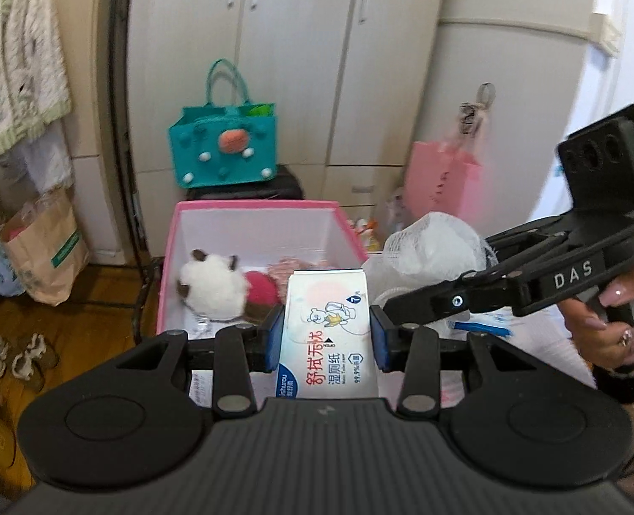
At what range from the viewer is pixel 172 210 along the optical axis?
3.484 ft

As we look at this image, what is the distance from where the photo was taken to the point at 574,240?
0.119 metres

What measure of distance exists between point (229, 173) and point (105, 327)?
0.776m

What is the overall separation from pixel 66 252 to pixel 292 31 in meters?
1.069

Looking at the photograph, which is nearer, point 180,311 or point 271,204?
point 180,311

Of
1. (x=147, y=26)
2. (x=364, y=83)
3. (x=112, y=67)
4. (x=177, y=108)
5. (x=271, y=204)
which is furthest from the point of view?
(x=364, y=83)

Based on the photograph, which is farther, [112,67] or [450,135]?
[450,135]

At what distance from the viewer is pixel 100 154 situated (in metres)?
0.932

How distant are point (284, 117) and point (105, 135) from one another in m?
0.693

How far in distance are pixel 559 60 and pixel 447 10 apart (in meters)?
0.592

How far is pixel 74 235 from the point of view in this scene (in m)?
0.910

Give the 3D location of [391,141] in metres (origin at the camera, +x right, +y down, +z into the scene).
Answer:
(0.291, -0.454, 1.164)

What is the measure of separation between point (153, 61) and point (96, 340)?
0.988 m

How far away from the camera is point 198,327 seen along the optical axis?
1.111ft

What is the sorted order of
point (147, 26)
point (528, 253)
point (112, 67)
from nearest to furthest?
point (528, 253)
point (112, 67)
point (147, 26)

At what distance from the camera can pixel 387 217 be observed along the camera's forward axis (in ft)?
4.180

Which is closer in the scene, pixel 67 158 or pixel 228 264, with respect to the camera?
pixel 228 264

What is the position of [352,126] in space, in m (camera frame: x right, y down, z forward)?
(0.128, -0.475, 1.077)

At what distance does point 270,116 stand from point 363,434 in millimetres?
851

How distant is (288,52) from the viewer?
83.7cm

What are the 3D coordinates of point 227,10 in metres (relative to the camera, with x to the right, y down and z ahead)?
(-0.270, -0.720, 0.691)

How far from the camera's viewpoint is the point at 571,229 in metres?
0.140

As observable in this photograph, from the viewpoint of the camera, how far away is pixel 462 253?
5.87 inches
